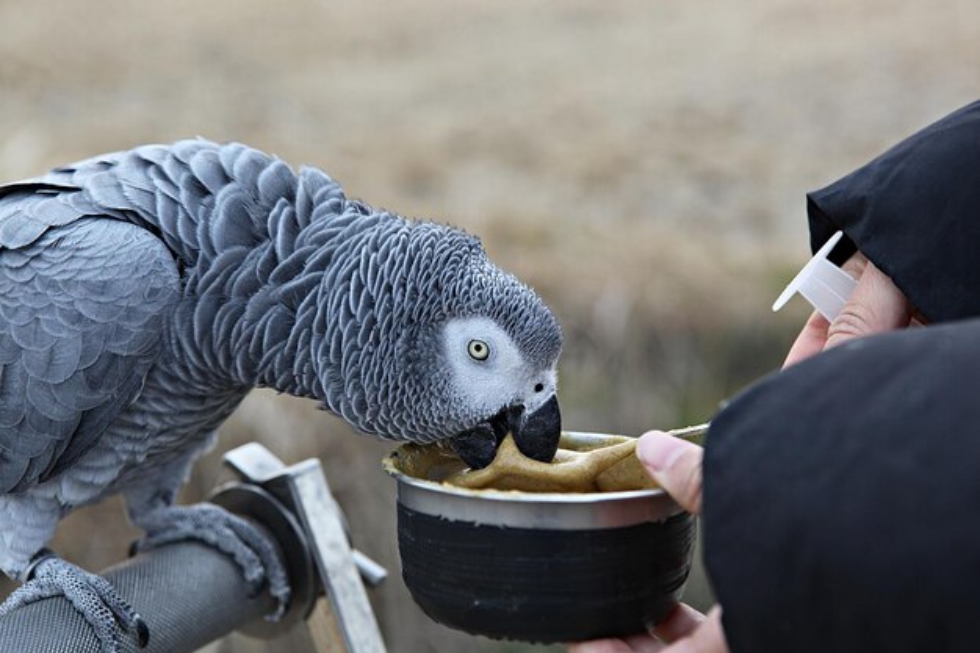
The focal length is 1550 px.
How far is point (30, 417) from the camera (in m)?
0.611
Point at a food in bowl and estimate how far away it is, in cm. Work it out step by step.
Pixel: (539, 545)
Edge pixels: (398, 526), (689, 567)
Apparent size = √((689 − 398)² + (567 − 526)²) = 294 px
Physical size ≈ 9.2 cm
Depth = focal length × physical size ÷ apparent size = 1550 × 9.2 ÷ 294 = 48.5 cm
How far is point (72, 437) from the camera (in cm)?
61.5
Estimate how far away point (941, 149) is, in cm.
56.7
